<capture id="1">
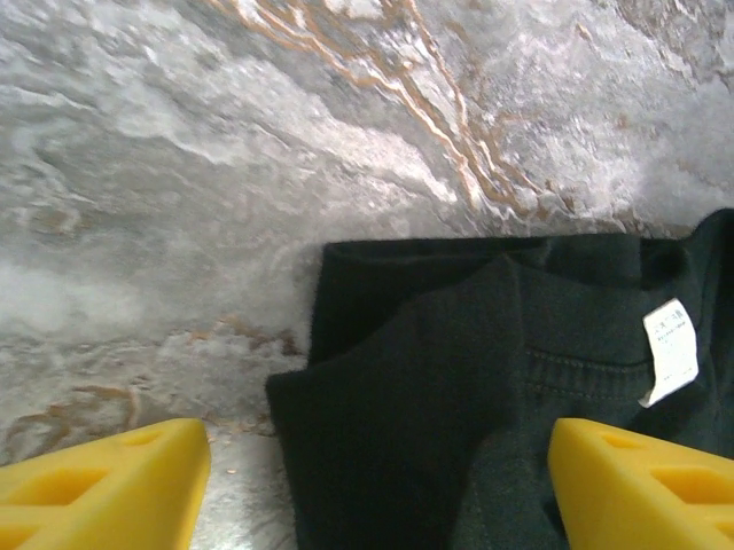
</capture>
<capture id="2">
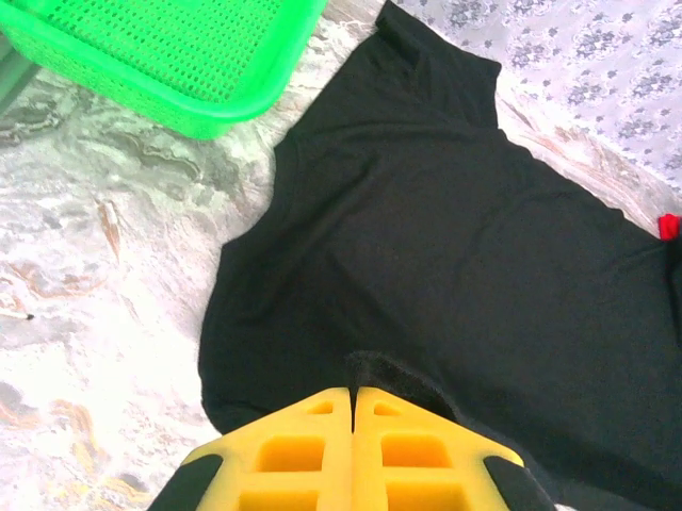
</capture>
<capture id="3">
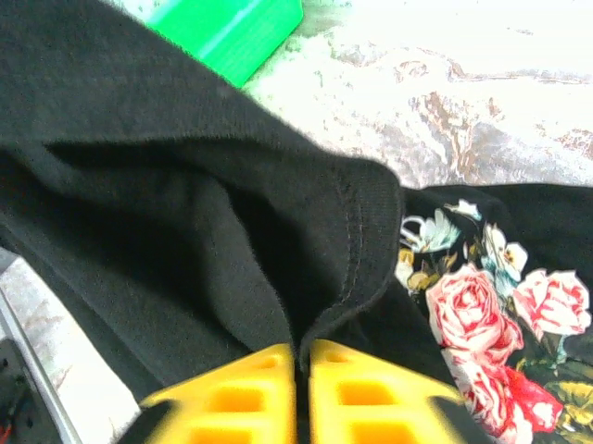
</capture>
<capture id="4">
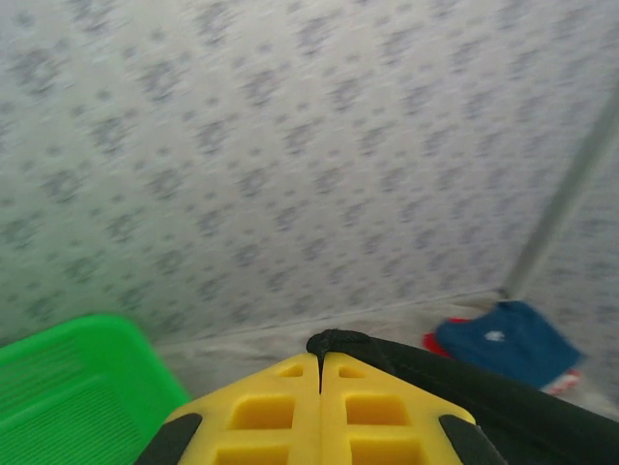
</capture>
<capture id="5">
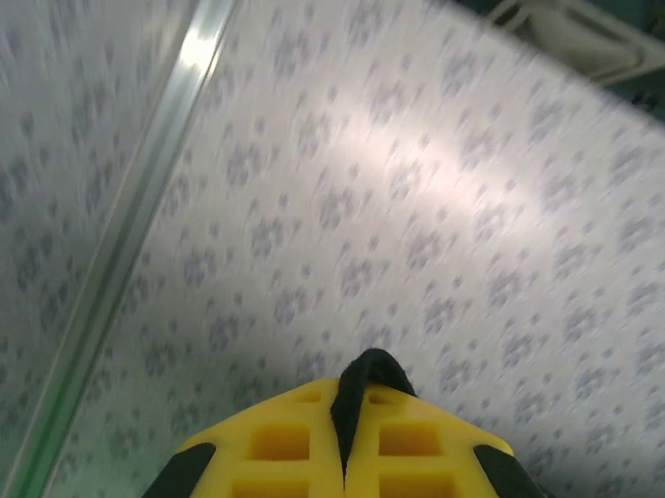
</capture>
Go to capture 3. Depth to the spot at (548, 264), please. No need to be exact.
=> 279 mm
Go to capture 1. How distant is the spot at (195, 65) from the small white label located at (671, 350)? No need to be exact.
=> 146 mm
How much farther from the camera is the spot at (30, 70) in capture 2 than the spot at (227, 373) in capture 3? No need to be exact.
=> 289 mm
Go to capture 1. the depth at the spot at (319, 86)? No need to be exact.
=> 108 mm
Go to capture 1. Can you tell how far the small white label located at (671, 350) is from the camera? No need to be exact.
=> 131 mm
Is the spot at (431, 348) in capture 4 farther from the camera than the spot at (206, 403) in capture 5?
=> yes
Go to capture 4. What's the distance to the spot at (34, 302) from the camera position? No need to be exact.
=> 520 mm
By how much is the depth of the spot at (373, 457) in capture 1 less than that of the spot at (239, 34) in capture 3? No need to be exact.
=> 435 mm
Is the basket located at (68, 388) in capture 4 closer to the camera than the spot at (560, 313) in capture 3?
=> no
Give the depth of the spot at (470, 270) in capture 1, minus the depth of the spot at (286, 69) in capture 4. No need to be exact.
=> -352 mm
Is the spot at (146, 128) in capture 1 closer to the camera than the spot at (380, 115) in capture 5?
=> yes
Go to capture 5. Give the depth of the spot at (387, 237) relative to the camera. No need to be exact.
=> 481 mm
